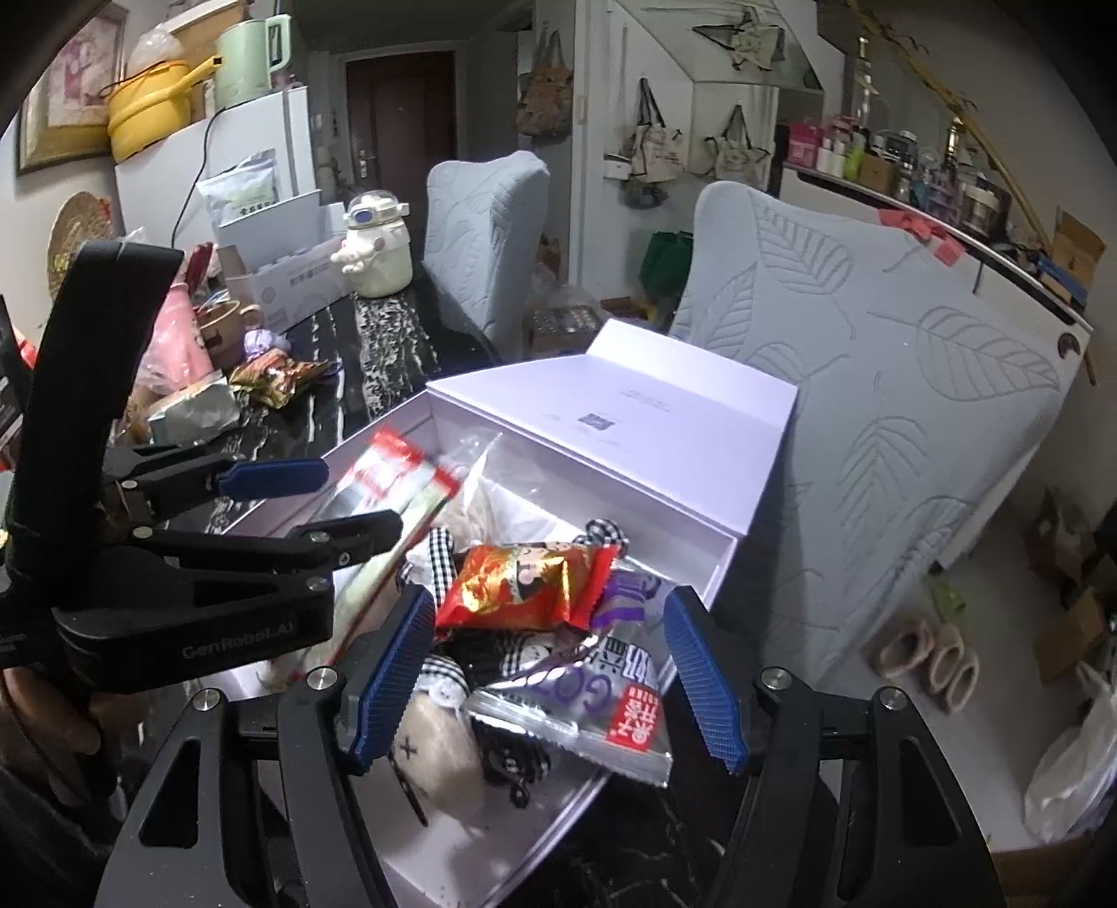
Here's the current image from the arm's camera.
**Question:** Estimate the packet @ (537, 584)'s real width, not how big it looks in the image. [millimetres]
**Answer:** 32 mm.

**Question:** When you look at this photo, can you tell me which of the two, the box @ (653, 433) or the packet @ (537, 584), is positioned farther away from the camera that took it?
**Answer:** The box.

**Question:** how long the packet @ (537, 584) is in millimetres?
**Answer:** 58 mm.

